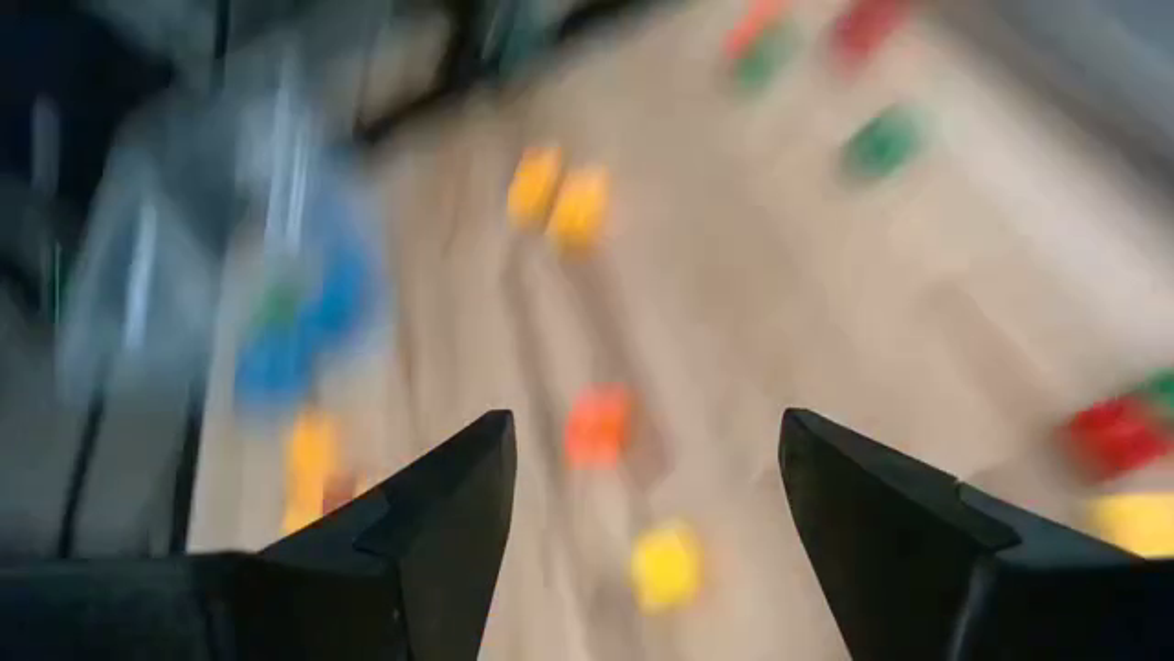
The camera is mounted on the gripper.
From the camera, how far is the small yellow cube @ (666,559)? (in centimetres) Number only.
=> 32.4
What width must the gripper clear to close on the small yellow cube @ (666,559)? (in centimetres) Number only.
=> 3.8
